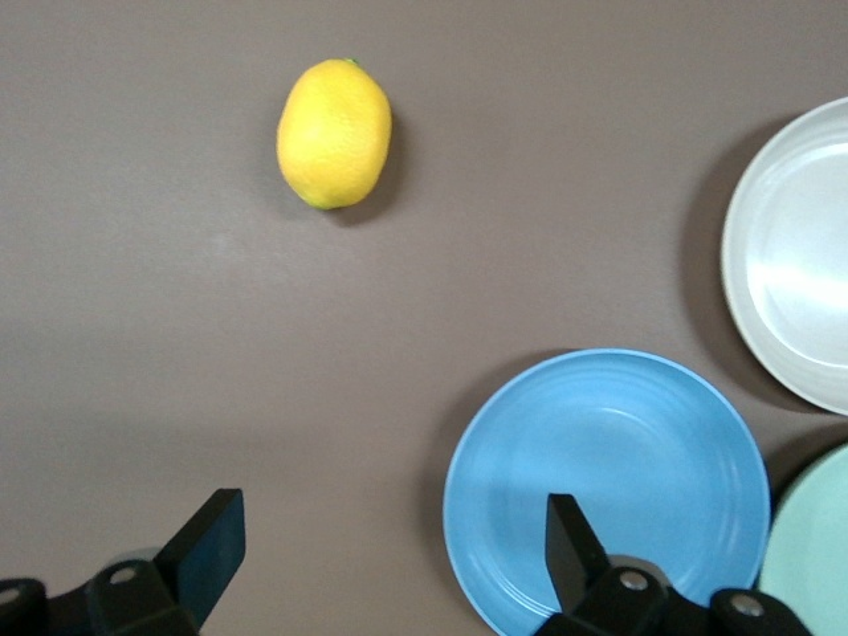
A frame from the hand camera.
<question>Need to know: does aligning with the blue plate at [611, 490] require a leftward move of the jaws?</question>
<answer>Nope.</answer>
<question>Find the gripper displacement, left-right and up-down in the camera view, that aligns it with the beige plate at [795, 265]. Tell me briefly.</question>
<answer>Go 242 millimetres right and 85 millimetres up.</answer>
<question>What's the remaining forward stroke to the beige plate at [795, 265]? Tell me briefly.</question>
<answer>The beige plate at [795, 265]: 165 millimetres.</answer>
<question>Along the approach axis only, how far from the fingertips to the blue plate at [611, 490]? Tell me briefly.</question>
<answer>Close to 158 millimetres.</answer>
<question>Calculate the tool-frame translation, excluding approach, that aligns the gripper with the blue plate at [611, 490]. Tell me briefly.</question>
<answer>Move 127 millimetres right and 59 millimetres down.</answer>
